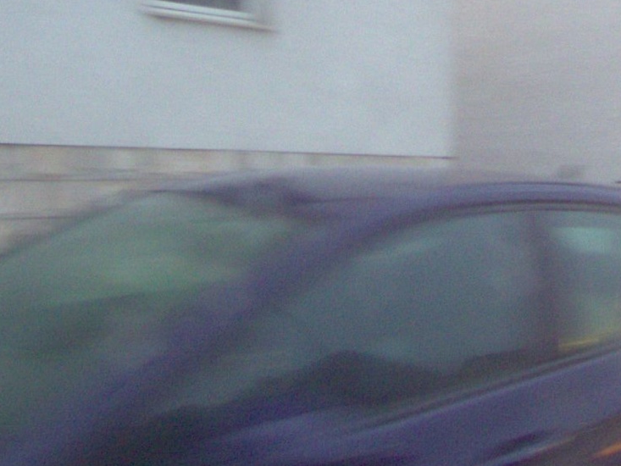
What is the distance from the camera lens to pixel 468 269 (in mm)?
3711

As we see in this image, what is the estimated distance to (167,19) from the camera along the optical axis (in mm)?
5315

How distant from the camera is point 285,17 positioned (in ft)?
18.8

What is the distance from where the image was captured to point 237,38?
554 centimetres

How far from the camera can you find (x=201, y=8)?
567 centimetres

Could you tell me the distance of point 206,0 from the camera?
5696 millimetres

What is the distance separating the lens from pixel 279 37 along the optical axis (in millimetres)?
5715

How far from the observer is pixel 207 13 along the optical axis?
567cm
